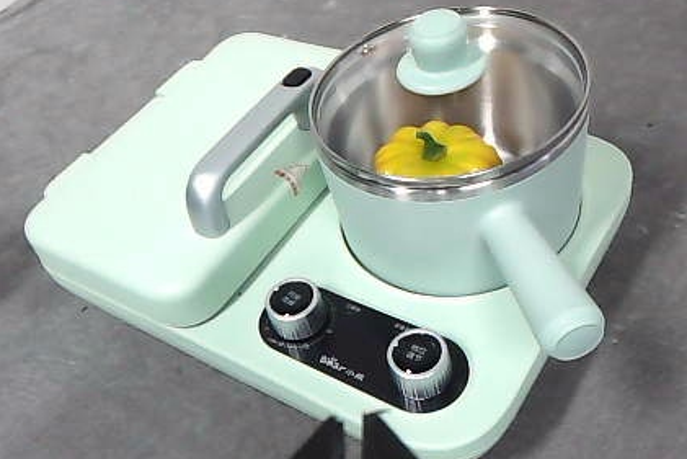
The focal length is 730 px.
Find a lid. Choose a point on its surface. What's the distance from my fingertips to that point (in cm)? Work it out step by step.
Where the fingertips would meet: at (355, 440), depth ≈ 12.3 cm
Lid: at (496, 71), depth ≈ 42.8 cm
Ahead = object depth - fingertip depth = 42.8 - 12.3 = 30.5 cm
Right of the fingertips ≈ 8.5 cm
Down from the fingertips ≈ -14.2 cm
Straight-line distance = sqrt(ahead^2 + right^2 + down^2) = sqrt(30.5^2 + 8.5^2 + (-14.2)^2) = 34.7 cm
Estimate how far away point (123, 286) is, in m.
0.456
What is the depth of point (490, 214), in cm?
38.1
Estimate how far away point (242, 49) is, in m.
0.595
